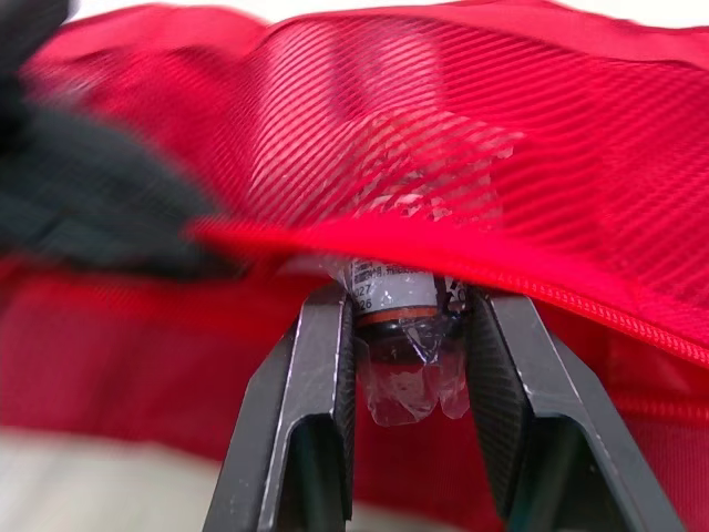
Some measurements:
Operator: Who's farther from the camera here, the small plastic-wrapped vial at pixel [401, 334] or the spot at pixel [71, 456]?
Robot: It would be the spot at pixel [71, 456].
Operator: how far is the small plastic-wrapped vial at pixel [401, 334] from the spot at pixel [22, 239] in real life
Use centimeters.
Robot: Just about 8 centimeters.
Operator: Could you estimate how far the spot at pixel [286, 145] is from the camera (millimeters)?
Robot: Depth: 121 millimeters.
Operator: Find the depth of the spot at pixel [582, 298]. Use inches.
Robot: Maybe 3 inches.
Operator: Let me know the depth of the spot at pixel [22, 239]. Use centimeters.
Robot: That's 9 centimeters.
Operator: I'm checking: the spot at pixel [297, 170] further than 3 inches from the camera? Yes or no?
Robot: Yes.
